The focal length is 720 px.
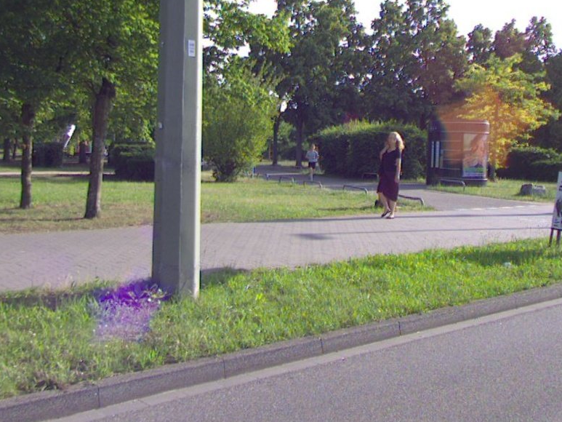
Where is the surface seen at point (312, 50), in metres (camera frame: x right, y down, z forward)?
(2.05, -10.29, 47.81)

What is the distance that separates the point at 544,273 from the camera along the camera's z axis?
9.20m

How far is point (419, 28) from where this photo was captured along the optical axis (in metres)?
52.4

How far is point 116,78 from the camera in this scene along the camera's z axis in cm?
1089

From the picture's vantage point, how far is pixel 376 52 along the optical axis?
59.5 meters

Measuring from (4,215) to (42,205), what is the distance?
2.89 meters

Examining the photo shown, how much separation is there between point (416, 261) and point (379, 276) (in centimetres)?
100

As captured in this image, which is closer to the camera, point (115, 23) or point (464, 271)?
point (464, 271)

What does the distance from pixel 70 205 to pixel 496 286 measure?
32.6 ft

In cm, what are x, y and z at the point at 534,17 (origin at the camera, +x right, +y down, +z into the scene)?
(1957, -1444, 5612)

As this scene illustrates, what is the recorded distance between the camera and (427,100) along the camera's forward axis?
5219cm

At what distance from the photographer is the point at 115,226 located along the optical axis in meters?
11.1

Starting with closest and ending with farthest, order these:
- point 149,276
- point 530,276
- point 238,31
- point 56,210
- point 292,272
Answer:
point 149,276
point 292,272
point 530,276
point 56,210
point 238,31

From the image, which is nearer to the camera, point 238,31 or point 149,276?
point 149,276

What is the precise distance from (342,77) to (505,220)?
36.1 metres

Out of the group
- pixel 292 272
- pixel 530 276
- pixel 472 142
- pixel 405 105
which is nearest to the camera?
pixel 292 272

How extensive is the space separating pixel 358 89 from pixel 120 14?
50986mm

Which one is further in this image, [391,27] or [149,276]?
[391,27]

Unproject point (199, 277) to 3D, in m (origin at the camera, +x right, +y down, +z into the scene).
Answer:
(-0.82, 0.64, 7.25)

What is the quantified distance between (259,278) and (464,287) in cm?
219

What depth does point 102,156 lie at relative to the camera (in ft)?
42.2

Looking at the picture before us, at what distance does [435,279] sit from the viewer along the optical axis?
811 centimetres

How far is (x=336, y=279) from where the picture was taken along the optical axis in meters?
7.80
